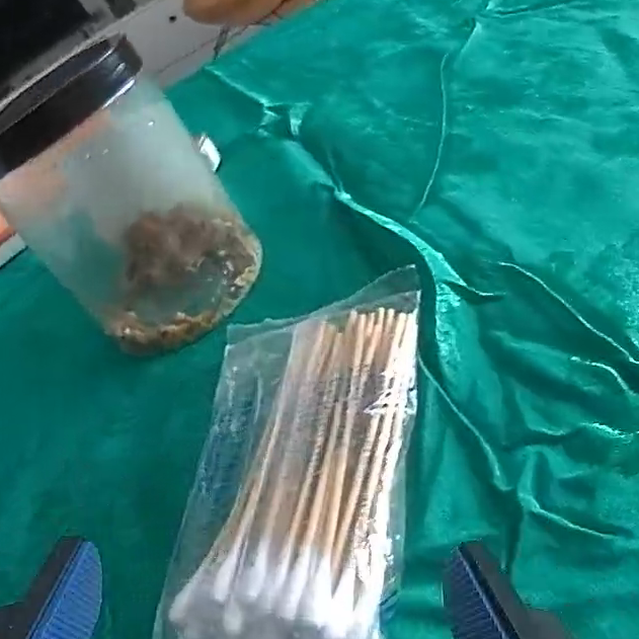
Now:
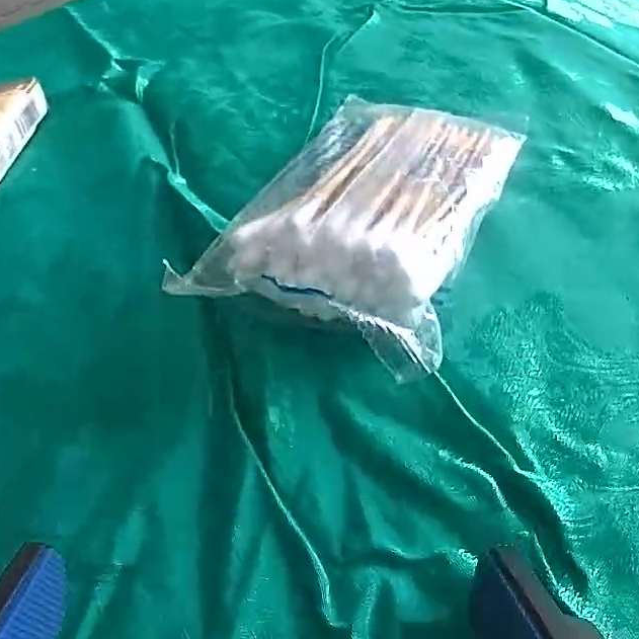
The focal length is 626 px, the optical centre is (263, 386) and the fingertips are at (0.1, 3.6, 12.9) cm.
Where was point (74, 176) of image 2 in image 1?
[255, 206]
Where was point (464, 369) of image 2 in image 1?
[585, 294]
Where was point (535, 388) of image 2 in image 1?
out of view
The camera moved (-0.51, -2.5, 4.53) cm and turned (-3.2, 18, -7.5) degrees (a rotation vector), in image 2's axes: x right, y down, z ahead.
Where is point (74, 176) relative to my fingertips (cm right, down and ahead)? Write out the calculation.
Match in image 1: (255, 206)
Lens distortion: too large to triangulate
Depth by eye ≈ 24.4 cm
Right of the camera ≈ -7.9 cm
Down from the camera ≈ -8.8 cm
From the fingertips = (right, down, depth) − fingertips = (-7.9, -8.8, 24.4) − (0.1, 3.6, 12.9) = (-8.0, -12.4, 11.5) cm
Between the fingers? no
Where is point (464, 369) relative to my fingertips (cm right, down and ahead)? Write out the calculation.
Match in image 1: (585, 294)
Lens distortion: too large to triangulate
Depth by eye ≈ 15.3 cm
Right of the camera ≈ 5.1 cm
Down from the camera ≈ -0.4 cm
From the fingertips = (right, down, depth) − fingertips = (5.1, -0.4, 15.3) − (0.1, 3.6, 12.9) = (5.0, -4.0, 2.4) cm
Between the fingers? no
